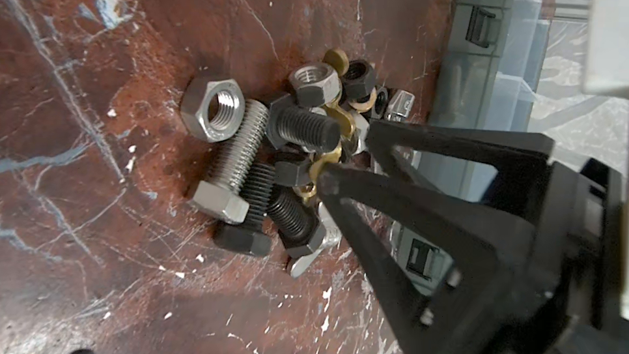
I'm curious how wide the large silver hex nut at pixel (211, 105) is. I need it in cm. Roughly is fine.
3 centimetres.
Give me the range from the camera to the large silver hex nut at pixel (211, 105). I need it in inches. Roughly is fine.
7 inches.
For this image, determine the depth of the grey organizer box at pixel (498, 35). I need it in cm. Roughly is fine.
36 centimetres.
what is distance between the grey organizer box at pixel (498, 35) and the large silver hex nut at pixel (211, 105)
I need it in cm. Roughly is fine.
27 centimetres.
